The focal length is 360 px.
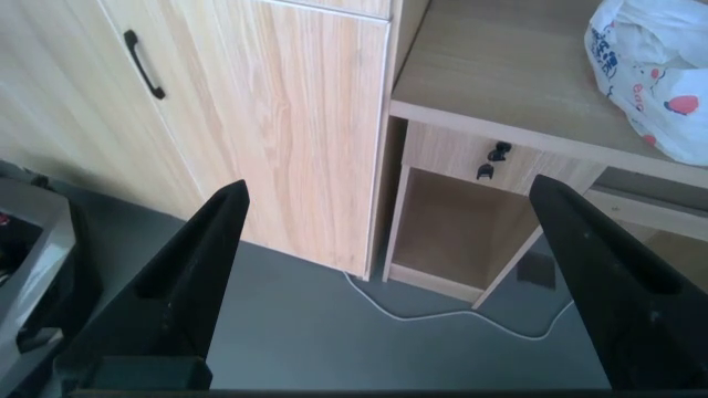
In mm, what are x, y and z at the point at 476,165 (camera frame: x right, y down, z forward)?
(191, -65, 563)

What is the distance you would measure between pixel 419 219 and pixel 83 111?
0.836 metres

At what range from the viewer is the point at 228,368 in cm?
92.7

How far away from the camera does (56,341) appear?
36.63 inches

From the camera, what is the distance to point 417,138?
1.825 feet

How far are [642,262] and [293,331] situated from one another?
976 mm

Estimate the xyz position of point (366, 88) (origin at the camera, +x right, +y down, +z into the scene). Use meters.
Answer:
(0.020, -0.162, 0.499)

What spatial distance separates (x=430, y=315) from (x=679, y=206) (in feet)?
2.057

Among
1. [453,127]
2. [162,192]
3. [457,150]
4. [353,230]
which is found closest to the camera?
[453,127]

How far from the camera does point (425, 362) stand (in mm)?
946

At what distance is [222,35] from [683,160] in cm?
60.9

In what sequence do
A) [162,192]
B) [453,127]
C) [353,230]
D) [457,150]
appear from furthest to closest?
1. [162,192]
2. [353,230]
3. [457,150]
4. [453,127]

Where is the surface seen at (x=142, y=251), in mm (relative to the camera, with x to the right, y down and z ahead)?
(-640, 133, 1109)

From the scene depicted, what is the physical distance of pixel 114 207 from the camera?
3.922ft

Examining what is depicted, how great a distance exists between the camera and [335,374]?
92.3cm

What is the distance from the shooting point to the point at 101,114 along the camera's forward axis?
0.745 metres

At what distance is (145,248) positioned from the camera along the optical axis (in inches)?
43.94

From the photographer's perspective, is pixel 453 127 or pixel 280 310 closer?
pixel 453 127

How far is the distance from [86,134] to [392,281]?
85.0 centimetres

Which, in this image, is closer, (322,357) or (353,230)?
(353,230)

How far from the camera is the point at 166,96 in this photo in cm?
63.4

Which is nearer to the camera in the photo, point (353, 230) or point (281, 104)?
point (281, 104)

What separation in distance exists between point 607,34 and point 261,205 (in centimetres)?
70.2
